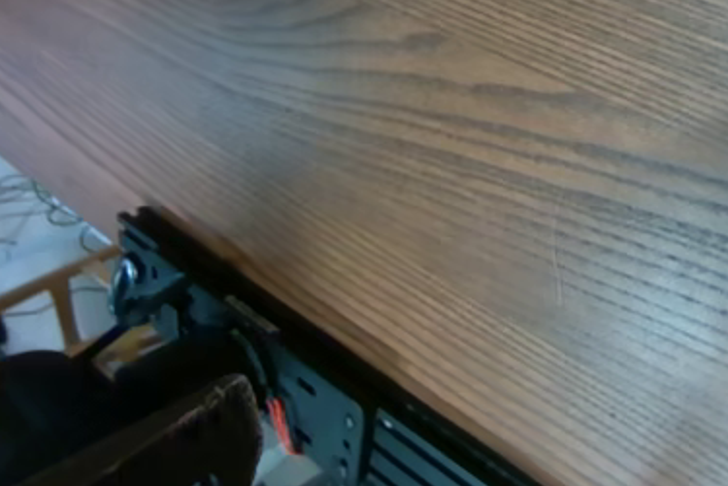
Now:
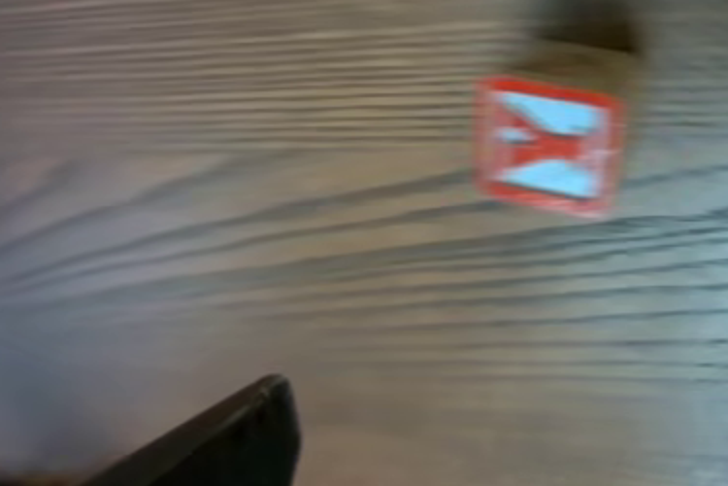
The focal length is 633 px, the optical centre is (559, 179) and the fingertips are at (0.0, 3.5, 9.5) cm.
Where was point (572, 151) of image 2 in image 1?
out of view
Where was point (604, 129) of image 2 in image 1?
out of view
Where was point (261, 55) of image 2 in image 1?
[657, 35]
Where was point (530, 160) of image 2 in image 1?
out of view
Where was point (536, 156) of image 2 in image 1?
out of view
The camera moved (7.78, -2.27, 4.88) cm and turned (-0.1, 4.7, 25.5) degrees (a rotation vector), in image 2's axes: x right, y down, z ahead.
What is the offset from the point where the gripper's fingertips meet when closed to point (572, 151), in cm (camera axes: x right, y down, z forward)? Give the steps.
Same point in image 1: out of view, so can't triangulate
Estimated depth ≈ 13.4 cm
Right of the camera = (x − centre x) × depth ÷ focal length = (572 − 559) × 13.4 ÷ 633 = 0.3 cm
Down from the camera = (y − centre y) × depth ÷ focal length = (151 − 179) × 13.4 ÷ 633 = -0.6 cm
Offset = (right, down, depth) − fingertips = (0.3, -0.6, 13.4) − (0.0, 3.5, 9.5) = (0.3, -4.1, 3.9) cm
Between the fingers? no
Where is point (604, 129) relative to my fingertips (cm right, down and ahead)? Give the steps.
Same point in image 1: out of view, so can't triangulate
Estimated depth ≈ 13.0 cm
Right of the camera = (x − centre x) × depth ÷ focal length = (604 − 559) × 13.0 ÷ 633 = 0.9 cm
Down from the camera = (y − centre y) × depth ÷ focal length = (129 − 179) × 13.0 ÷ 633 = -1.0 cm
Offset = (right, down, depth) − fingertips = (0.9, -1.0, 13.0) − (0.0, 3.5, 9.5) = (0.9, -4.5, 3.5) cm
Between the fingers? no
